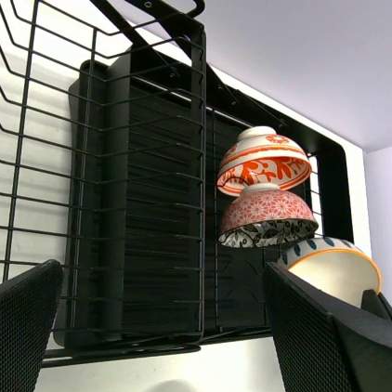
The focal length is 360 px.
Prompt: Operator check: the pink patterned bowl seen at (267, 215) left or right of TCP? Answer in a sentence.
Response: In this image, the pink patterned bowl seen at (267, 215) sits on the gripper's right.

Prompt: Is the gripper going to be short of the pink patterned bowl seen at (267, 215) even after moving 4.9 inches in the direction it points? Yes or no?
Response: Yes

